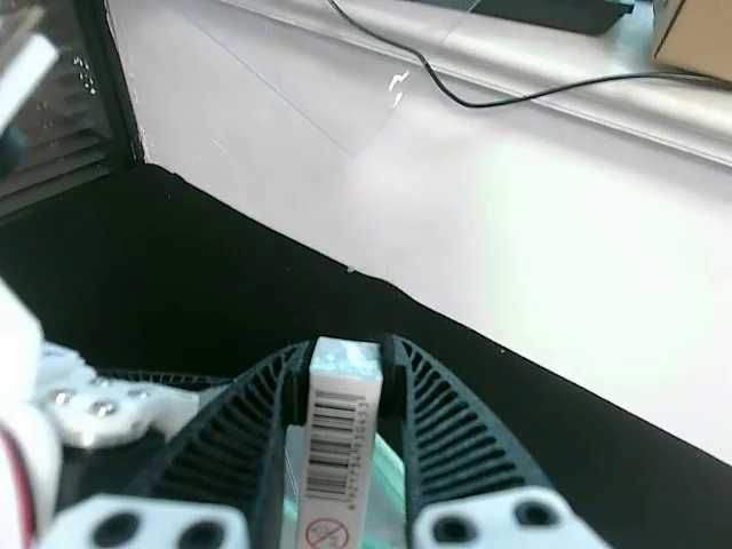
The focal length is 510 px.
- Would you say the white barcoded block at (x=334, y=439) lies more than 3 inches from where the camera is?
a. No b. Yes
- b
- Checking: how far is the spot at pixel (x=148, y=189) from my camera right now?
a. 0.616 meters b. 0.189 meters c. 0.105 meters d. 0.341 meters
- a
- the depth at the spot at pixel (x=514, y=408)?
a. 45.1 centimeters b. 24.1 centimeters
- a
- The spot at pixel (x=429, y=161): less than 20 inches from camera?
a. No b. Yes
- b
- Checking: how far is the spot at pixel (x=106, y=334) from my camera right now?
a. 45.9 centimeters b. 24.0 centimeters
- a
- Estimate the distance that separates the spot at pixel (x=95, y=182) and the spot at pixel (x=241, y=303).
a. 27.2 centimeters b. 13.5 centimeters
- a
